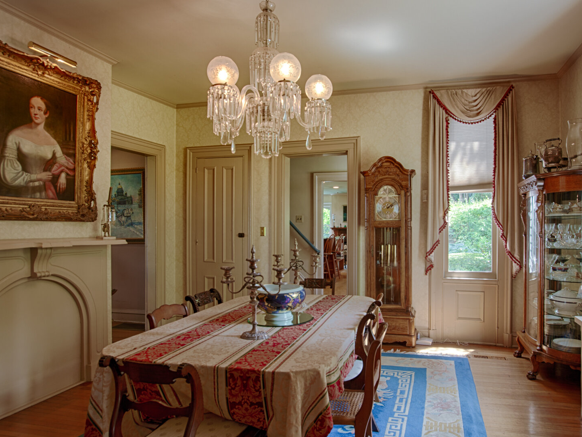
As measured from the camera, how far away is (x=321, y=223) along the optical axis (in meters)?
6.80

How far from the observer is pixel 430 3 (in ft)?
9.23

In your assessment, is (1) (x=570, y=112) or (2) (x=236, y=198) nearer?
(1) (x=570, y=112)

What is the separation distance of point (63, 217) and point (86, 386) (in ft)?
4.59

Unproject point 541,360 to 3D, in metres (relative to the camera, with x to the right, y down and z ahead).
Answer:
(2.03, 1.15, 3.23)

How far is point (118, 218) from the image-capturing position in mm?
5710

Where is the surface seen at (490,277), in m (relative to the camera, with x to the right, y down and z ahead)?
(2.15, 0.64, 4.31)

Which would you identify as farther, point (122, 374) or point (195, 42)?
point (195, 42)

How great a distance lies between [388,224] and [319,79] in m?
2.14

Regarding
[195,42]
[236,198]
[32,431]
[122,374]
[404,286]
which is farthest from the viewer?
[236,198]

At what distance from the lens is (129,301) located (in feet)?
18.7

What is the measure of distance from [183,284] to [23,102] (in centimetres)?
286

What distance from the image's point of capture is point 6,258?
9.56ft

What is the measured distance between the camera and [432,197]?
14.1 ft

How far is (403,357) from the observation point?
388 cm

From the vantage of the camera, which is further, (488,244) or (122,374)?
(488,244)

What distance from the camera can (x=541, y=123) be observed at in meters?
4.07

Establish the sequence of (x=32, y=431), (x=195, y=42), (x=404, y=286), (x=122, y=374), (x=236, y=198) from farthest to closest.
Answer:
(x=236, y=198)
(x=404, y=286)
(x=195, y=42)
(x=32, y=431)
(x=122, y=374)

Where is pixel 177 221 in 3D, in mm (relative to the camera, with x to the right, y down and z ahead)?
(-1455, 33, 5332)

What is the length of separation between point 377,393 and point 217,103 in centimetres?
235

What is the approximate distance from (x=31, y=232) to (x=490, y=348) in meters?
4.29

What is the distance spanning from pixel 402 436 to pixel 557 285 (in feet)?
6.05

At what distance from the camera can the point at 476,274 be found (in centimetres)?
436
